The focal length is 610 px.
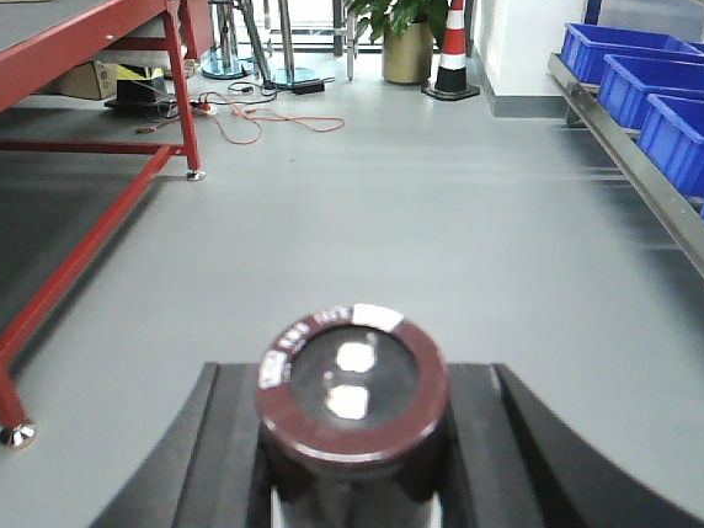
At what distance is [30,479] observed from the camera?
4.481 ft

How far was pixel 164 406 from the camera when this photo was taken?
5.000 ft

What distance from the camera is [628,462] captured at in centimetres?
135.6

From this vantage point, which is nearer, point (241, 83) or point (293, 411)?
point (293, 411)

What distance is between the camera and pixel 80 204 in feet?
7.84

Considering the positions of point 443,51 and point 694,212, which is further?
point 443,51

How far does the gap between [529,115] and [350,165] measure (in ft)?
3.34

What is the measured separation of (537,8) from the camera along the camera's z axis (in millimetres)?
2748

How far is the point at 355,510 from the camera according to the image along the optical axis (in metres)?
0.10

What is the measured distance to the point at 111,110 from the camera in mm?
3222

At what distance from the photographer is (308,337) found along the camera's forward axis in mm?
105

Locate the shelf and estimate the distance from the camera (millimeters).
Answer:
[650, 170], 1739 millimeters

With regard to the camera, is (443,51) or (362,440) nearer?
(362,440)

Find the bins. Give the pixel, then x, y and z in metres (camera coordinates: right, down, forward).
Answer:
(687, 128), at (0.870, -0.352, 1.579)

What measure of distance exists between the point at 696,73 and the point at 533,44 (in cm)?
86.5

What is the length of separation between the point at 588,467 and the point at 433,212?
2.20 metres

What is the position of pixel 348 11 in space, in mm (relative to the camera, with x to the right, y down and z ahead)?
(-17, -1410, 3360)

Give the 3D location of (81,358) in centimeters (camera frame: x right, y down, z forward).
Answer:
(-73.3, 25.7, 167.6)

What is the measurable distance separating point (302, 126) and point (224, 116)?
43.8 cm
